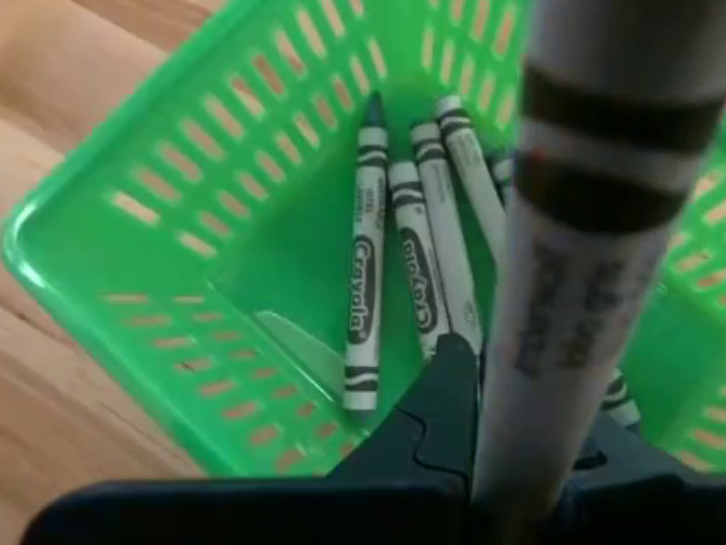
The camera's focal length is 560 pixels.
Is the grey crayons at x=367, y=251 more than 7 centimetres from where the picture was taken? Yes.
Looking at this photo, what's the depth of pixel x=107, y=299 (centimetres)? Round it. 12 centimetres.
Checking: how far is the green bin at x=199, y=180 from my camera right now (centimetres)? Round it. 14 centimetres.
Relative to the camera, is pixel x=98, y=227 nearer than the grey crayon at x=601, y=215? No.
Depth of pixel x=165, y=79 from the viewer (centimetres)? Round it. 11 centimetres.
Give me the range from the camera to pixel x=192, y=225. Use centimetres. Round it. 14 centimetres.
